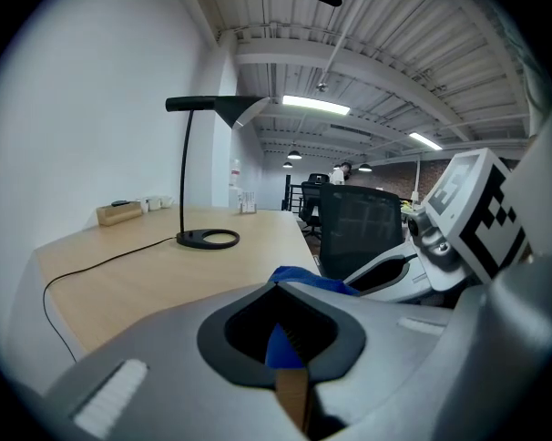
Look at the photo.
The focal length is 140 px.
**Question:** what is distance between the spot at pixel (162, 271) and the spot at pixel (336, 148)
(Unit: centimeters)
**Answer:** 557.3 centimeters or so.

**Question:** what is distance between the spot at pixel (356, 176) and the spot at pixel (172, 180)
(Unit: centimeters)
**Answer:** 577.3 centimeters or so.

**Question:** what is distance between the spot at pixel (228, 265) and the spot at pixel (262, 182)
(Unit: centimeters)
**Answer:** 486.6 centimeters or so.

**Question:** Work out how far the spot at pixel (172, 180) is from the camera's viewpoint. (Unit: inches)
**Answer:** Depth: 39.8 inches.

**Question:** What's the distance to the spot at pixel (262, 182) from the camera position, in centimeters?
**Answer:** It's roughly 493.0 centimeters from the lens.

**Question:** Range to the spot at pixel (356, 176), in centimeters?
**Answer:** It's roughly 484.1 centimeters from the lens.

